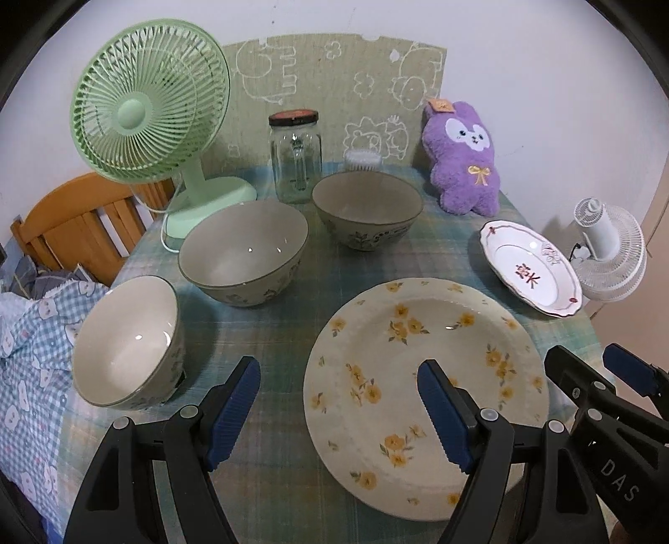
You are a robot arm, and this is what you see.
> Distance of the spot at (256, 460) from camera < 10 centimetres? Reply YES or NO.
NO
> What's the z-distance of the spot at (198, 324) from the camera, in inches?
About 9.4 inches from the camera.
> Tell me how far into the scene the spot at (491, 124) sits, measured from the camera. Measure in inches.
Depth: 14.7 inches.
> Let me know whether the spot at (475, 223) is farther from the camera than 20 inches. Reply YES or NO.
NO
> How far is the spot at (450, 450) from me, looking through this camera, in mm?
Depth: 69 millimetres.
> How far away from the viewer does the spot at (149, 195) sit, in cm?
Looks like 42.7 centimetres.
